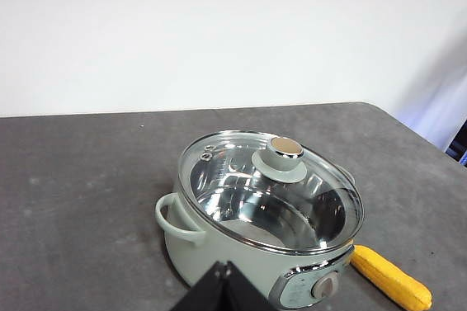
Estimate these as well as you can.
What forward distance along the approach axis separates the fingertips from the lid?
16.1 inches
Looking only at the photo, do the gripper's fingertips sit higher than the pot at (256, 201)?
no
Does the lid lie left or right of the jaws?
right
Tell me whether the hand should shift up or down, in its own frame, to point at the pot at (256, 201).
down
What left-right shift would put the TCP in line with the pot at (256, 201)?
2.0 inches to the right
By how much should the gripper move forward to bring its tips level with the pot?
16.6 inches
